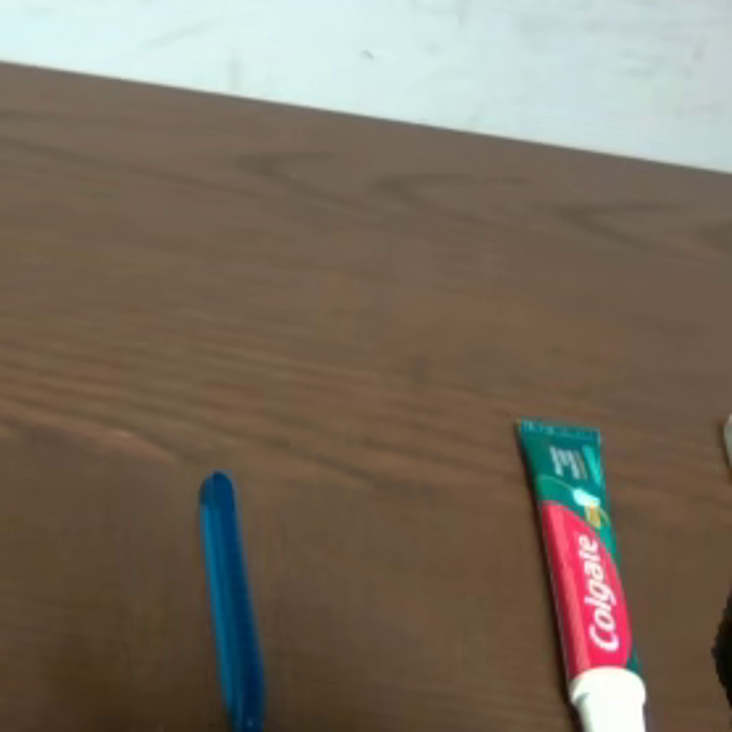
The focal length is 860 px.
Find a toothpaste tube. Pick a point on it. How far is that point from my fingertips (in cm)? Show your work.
Where the fingertips would meet: pixel (287, 615), depth ≈ 9.5 cm
Toothpaste tube: pixel (562, 446), depth ≈ 34.0 cm
Forward = object depth − fingertip depth = 34.0 − 9.5 = 24.5 cm
Right of the fingertips ≈ 10.7 cm
Down from the fingertips ≈ 1.9 cm
Straight-line distance = √(forward² + right² + down²) = √(24.5² + 10.7² + 1.9²) = 26.8 cm
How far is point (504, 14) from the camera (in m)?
0.549
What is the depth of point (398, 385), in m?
0.375
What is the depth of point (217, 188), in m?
0.490
